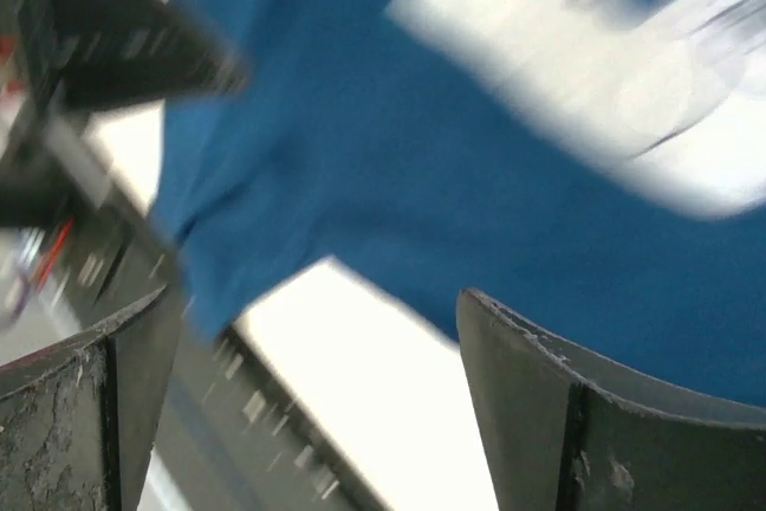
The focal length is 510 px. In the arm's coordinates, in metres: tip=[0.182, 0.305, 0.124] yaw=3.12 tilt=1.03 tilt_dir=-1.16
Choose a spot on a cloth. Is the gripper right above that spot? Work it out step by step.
Cloth: pixel (527, 127)
Where the gripper would land: (459, 279)
Error right in the image ≈ 0.033 m
Error up in the image ≈ 0.068 m
Image right, in the arm's axes = (cos(yaw), sin(yaw)) = (cos(3.12), sin(3.12)) = (-1.000, 0.022)
Image up, in the arm's axes = (-sin(yaw), cos(yaw)) = (-0.022, -1.000)
Move = error right × image right + error up × image up = 0.033 × (-1.000, 0.022) + 0.068 × (-0.022, -1.000) = (-0.034, -0.067) m
Goal = tip + move = (0.182, 0.305) + (-0.034, -0.067) = (0.148, 0.238) m
Distance to move = √((-0.034)² + (-0.067)²) = 0.075 m
Lined up (within 0.02 m)? 0.075 ≥ 0.02, so no
